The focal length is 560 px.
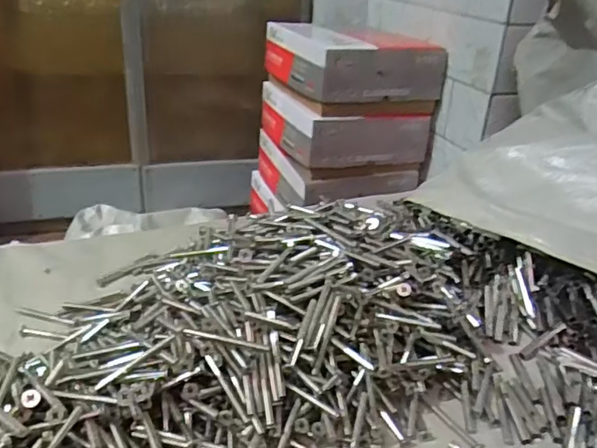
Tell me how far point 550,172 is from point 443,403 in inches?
14.10

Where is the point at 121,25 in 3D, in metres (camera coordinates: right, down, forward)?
(-0.449, -0.504, 1.429)

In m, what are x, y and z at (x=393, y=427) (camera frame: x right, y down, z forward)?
(0.084, 0.181, 0.500)

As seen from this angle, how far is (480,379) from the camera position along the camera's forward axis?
550 millimetres

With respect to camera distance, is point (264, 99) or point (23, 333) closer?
point (23, 333)

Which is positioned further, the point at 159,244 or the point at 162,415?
the point at 159,244

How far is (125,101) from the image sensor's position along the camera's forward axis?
4.982 ft

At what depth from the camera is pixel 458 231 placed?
2.283 feet

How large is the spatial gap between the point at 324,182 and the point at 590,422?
2.653 ft

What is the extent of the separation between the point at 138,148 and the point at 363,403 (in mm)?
1246

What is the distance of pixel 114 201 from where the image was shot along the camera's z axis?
161.2 cm

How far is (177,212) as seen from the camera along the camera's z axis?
1.496m

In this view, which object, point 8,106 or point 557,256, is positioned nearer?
point 557,256

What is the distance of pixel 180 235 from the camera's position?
0.808m

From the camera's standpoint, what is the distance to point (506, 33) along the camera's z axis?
3.448 ft

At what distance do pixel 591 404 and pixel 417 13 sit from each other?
0.996 meters

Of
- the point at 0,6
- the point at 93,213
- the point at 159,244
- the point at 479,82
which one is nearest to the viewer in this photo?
the point at 159,244

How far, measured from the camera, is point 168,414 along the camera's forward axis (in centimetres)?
47.8

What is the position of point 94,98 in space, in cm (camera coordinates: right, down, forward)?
(-54.3, -33.5, 149.9)

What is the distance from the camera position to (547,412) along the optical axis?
514 mm

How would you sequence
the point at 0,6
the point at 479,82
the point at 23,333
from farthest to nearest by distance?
the point at 0,6, the point at 479,82, the point at 23,333

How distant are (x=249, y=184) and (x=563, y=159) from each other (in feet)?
3.263

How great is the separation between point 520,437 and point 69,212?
139.0 cm
